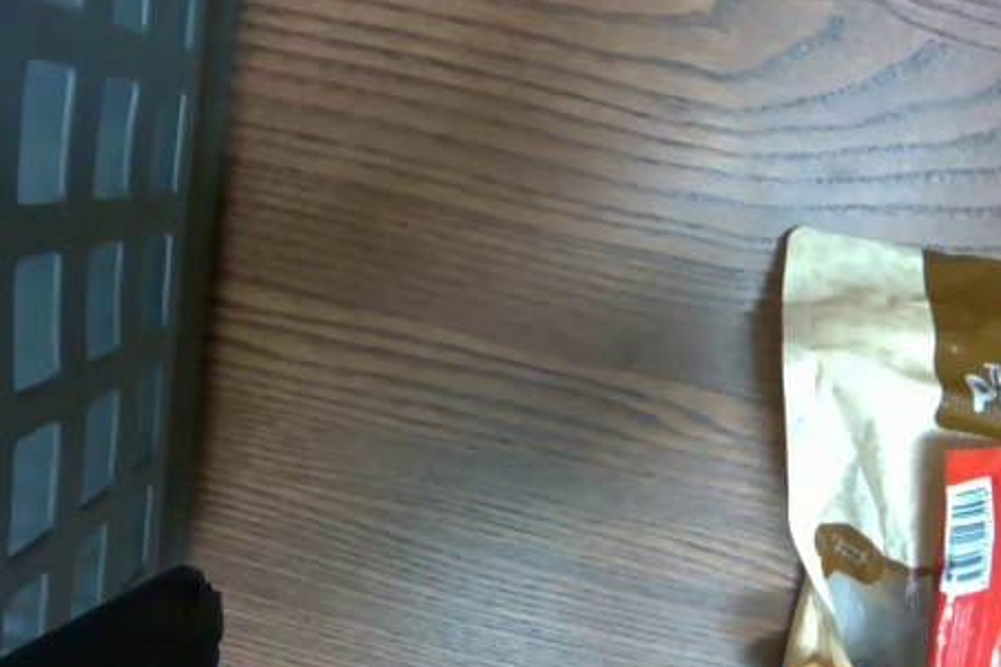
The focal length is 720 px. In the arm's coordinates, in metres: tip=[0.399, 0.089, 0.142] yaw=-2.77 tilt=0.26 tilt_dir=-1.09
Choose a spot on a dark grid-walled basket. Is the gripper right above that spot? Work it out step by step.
Dark grid-walled basket: pixel (63, 49)
Going straight down, the gripper lands at: (614, 367)
Error right in the image ≈ -0.107 m
Error up in the image ≈ 0.081 m
Image right, in the arm's axes = (cos(yaw), sin(yaw)) = (cos(-2.77), sin(-2.77)) = (-0.932, -0.363)
Image up, in the arm's axes = (-sin(yaw), cos(yaw)) = (0.363, -0.932)
Move = error right * image right + error up * image up = -0.107 * (-0.932, -0.363) + 0.081 * (0.363, -0.932) = (0.129, -0.037) m
Target = tip + move = (0.399, 0.089) + (0.129, -0.037) = (0.528, 0.052) m
Distance to move = sqrt(0.129^2 + (-0.037)^2) = 0.134 m
Lined up (within 0.02 m)? 0.134 >= 0.02, so no
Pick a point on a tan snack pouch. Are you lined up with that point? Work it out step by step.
Tan snack pouch: pixel (953, 351)
Going straight down, the gripper lands at: (614, 367)
Error right in the image ≈ 0.101 m
Error up in the image ≈ 0.012 m
Image right, in the arm's axes = (cos(yaw), sin(yaw)) = (cos(-2.77), sin(-2.77)) = (-0.932, -0.363)
Image up, in the arm's axes = (-sin(yaw), cos(yaw)) = (0.363, -0.932)
Move = error right * image right + error up * image up = 0.101 * (-0.932, -0.363) + 0.012 * (0.363, -0.932) = (-0.090, -0.048) m
Target = tip + move = (0.399, 0.089) + (-0.090, -0.048) = (0.309, 0.041) m
Distance to move = sqrt((-0.090)^2 + (-0.048)^2) = 0.102 m
Lined up (within 0.02 m)? 0.102 >= 0.02, so no
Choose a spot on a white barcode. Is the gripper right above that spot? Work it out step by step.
White barcode: pixel (968, 497)
Going straight down, the gripper lands at: (614, 367)
Error right in the image ≈ 0.102 m
Error up in the image ≈ -0.026 m
Image right, in the arm's axes = (cos(yaw), sin(yaw)) = (cos(-2.77), sin(-2.77)) = (-0.932, -0.363)
Image up, in the arm's axes = (-sin(yaw), cos(yaw)) = (0.363, -0.932)
Move = error right * image right + error up * image up = 0.102 * (-0.932, -0.363) + (-0.026) * (0.363, -0.932) = (-0.105, -0.013) m
Target = tip + move = (0.399, 0.089) + (-0.105, -0.013) = (0.294, 0.076) m
Distance to move = sqrt((-0.105)^2 + (-0.013)^2) = 0.106 m
Lined up (within 0.02 m)? 0.106 >= 0.02, so no
